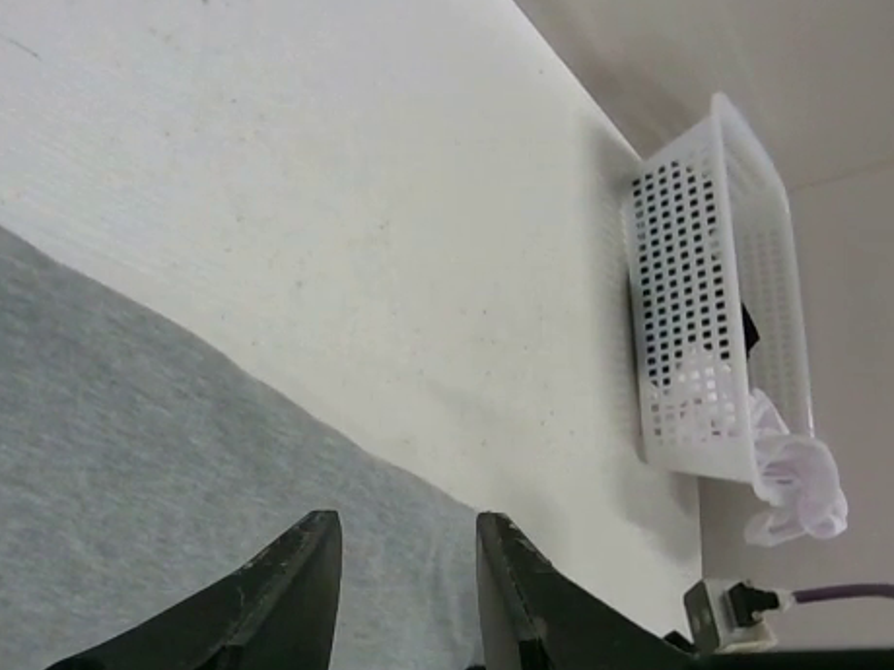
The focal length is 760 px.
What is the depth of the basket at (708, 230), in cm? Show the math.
Physical size ≈ 30.3 cm
Opposite edges: (700, 123), (732, 478)
Apparent size = √((732 − 700)² + (478 − 123)²) = 356 px
Depth = focal length × physical size / apparent size = 760 × 30.3 / 356 = 64.7 cm
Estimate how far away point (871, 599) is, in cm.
72.3
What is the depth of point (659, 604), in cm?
66.8
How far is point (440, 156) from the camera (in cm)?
47.1
